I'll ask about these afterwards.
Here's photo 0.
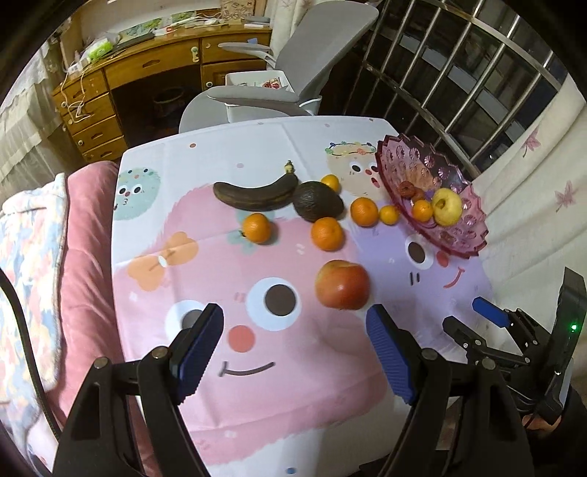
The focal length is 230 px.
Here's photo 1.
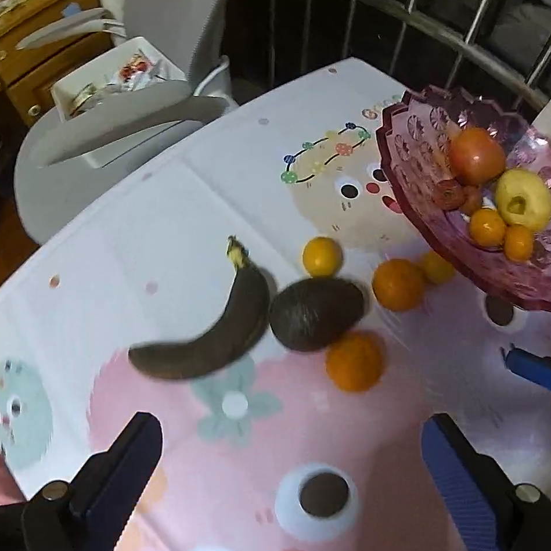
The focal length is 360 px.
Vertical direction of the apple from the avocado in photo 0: down
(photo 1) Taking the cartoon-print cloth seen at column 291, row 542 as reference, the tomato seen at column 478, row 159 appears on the right side in the photo.
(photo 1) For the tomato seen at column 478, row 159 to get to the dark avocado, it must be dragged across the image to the left.
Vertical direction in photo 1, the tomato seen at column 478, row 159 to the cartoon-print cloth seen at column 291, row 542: down.
